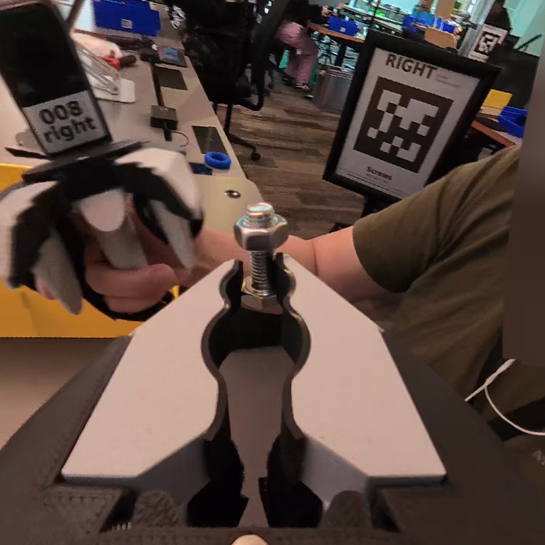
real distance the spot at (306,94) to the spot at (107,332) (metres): 4.73
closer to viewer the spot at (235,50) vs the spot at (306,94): spot at (235,50)
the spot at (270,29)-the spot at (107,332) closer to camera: spot at (107,332)
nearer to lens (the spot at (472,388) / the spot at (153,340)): spot at (153,340)
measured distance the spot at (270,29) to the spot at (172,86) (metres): 0.94
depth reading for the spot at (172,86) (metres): 1.38
